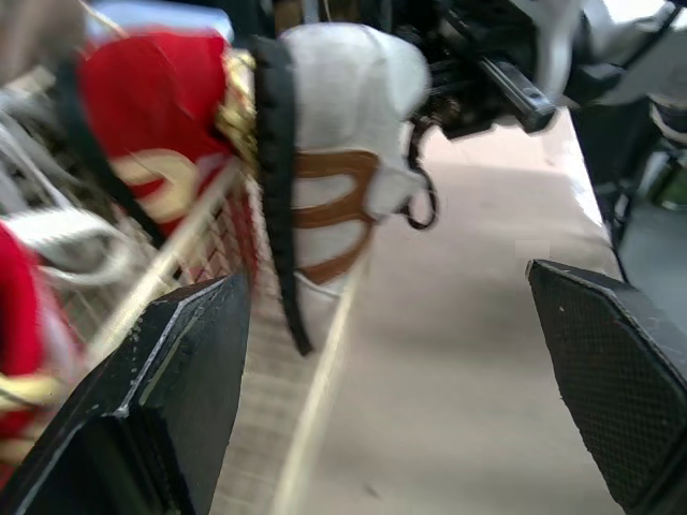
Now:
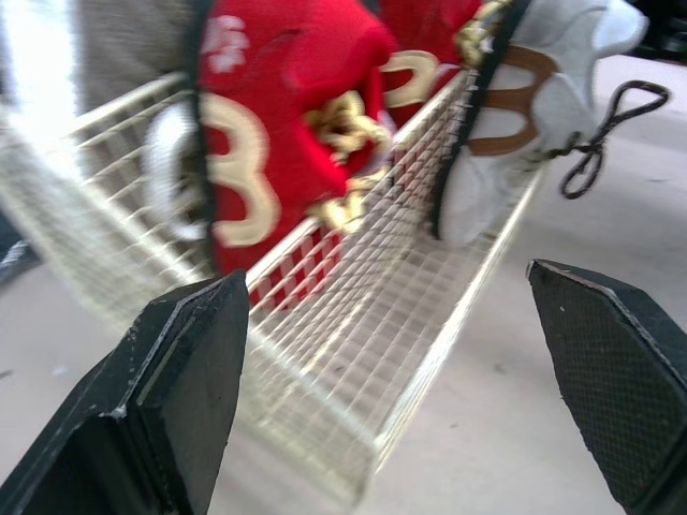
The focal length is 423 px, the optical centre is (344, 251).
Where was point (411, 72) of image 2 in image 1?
[158, 179]
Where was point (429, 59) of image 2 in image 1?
[178, 158]
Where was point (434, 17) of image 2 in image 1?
[166, 108]
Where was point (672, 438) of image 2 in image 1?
on the gripper
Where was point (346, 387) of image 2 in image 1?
out of view
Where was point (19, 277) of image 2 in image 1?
out of view
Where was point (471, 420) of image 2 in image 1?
out of view
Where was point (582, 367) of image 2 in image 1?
on the gripper
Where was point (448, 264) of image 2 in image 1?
[286, 364]
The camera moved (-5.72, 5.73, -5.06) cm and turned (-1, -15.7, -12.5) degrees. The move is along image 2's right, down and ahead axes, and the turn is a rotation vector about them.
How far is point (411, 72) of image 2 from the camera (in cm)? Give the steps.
Same point in image 1: (158, 179)
Lens distortion: small
Without the rotation = (158, 179) rotated by (1, 15.7, 12.5) degrees = (302, 153)
Parallax in x = 302 - 411 = -109 px
Pixels from centre = 302 - 344 = -42 px
Depth = (focal length * move right - pixels from centre * move ahead) / parallax = (423 * (-5.72) - (-42) * (-5.06)) / (-109) = (-2419.56 - 212.52) / (-109) = -2632.08 / (-109) = 24.1 cm
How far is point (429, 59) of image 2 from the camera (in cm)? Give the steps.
Same point in image 1: (178, 158)
Lens distortion: small
Without the rotation = (178, 158) rotated by (1, 15.7, 12.5) degrees = (323, 136)
Parallax in x = 323 - 429 = -106 px
Pixels from centre = 323 - 344 = -21 px
Depth = (focal length * move right - pixels from centre * move ahead) / parallax = (423 * (-5.72) - (-21) * (-5.06)) / (-106) = (-2419.56 - 106.26) / (-106) = -2525.82 / (-106) = 23.8 cm
